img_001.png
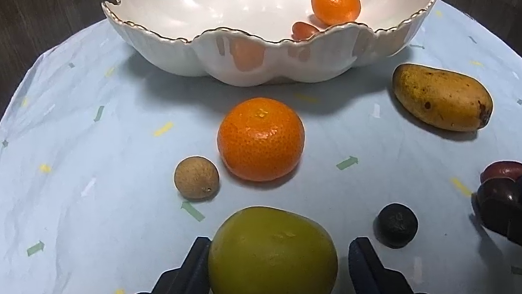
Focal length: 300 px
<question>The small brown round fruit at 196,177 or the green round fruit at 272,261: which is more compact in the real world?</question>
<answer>The small brown round fruit</answer>
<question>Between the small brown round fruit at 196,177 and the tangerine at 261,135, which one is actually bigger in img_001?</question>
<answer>The tangerine</answer>
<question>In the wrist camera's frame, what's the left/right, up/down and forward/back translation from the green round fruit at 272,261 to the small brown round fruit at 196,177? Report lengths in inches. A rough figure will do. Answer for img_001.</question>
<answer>2 inches left, then 1 inch up, then 2 inches forward</answer>
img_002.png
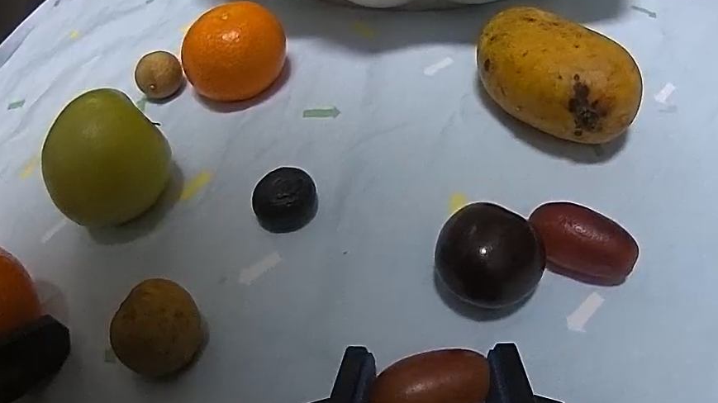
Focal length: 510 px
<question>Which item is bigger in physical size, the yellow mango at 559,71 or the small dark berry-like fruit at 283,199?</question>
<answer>The yellow mango</answer>
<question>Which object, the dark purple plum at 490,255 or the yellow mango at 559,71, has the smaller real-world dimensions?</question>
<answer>The dark purple plum</answer>
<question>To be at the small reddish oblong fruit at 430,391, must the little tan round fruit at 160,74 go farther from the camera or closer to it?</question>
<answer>Closer</answer>
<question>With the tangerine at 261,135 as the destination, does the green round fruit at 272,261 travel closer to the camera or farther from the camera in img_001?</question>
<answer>Farther</answer>
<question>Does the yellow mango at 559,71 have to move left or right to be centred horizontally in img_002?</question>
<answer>Left</answer>
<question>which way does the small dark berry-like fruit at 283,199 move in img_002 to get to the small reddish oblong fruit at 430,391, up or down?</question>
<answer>Down</answer>
